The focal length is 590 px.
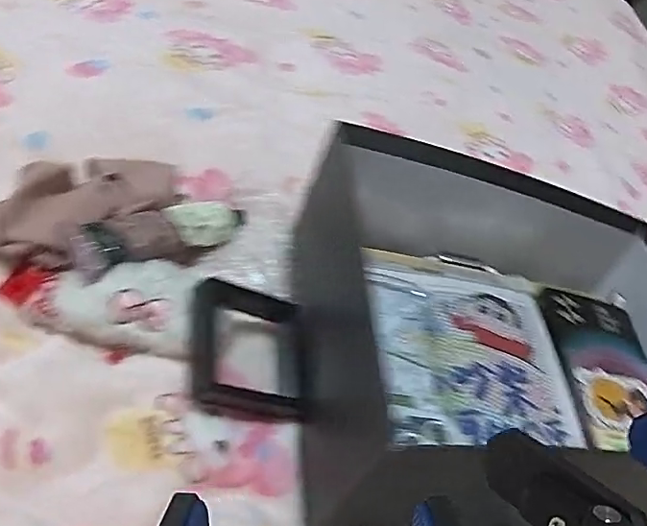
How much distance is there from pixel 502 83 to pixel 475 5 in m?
0.29

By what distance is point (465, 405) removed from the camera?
341mm

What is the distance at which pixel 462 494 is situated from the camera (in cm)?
26.0

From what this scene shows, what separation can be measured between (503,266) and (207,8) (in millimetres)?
432

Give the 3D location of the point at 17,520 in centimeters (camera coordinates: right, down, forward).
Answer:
(-14.5, 11.7, 23.1)

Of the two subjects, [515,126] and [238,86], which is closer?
[238,86]

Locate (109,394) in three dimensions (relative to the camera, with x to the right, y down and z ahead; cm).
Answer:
(-11.6, 6.9, 29.8)

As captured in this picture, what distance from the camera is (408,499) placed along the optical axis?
0.26m

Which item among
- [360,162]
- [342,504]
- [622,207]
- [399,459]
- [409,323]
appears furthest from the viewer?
[622,207]

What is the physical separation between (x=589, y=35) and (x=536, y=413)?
2.994 ft

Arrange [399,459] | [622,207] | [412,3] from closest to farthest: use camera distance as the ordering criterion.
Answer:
[399,459]
[622,207]
[412,3]

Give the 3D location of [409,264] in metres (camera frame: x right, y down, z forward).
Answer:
(0.062, 0.000, 0.428)

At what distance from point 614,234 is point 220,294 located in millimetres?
346

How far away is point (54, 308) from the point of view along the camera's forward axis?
31.9cm

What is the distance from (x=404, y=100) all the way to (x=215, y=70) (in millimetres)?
209

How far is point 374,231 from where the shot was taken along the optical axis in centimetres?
45.3

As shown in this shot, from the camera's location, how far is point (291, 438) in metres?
0.32

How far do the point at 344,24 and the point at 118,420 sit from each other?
587mm

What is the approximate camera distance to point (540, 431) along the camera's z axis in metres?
0.34

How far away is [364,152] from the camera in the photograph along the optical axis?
1.320 ft

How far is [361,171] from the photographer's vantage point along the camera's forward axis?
0.41m

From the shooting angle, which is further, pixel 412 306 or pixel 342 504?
pixel 412 306

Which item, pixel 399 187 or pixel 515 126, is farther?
pixel 515 126
